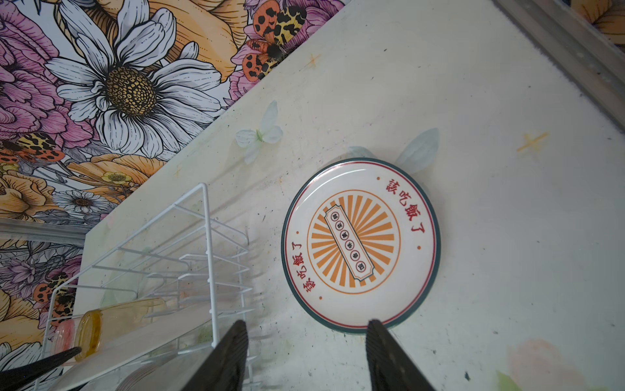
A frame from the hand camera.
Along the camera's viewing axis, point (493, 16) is 23.5 cm out.
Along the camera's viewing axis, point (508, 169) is 19.8 cm out.
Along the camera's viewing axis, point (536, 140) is 19.3 cm out.
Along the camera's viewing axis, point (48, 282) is 67.3 cm out.
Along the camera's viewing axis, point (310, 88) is 35.0 cm out.
